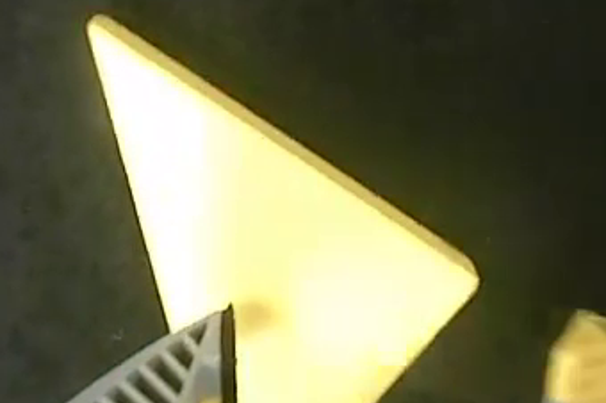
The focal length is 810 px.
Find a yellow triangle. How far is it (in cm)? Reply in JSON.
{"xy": [337, 284], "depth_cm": 12.5}
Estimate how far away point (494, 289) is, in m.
0.13
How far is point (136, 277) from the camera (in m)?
0.13
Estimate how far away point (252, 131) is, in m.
0.11
